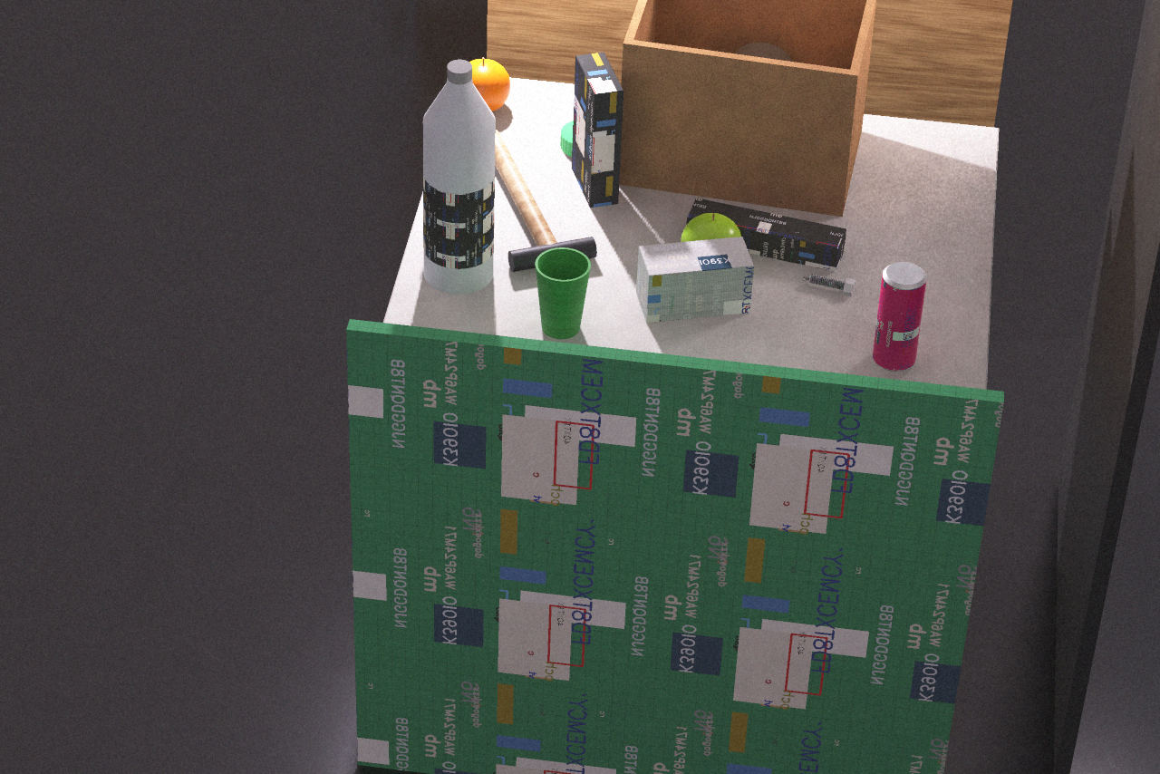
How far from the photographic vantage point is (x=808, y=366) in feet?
11.69

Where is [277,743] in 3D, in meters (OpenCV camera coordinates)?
(-0.404, 0.477, 3.903)

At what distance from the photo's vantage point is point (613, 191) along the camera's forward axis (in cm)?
379.1

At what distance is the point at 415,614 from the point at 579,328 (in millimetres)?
424

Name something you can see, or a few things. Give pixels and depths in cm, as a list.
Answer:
- box (694, 279): 358.8 cm

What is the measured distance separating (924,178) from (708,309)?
1.404 feet

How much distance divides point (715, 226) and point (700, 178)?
0.540 ft

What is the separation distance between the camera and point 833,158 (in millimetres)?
3746

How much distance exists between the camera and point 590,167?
12.342 feet

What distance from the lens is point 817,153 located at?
3.75 meters

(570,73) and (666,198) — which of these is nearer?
(666,198)

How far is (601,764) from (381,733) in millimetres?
291

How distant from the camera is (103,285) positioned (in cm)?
464.9

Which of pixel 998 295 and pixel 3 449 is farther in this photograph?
pixel 998 295

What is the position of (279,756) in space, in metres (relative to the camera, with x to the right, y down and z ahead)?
(-0.400, 0.492, 3.885)

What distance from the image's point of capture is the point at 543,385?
11.206 ft

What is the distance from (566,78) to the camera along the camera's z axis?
4391 mm
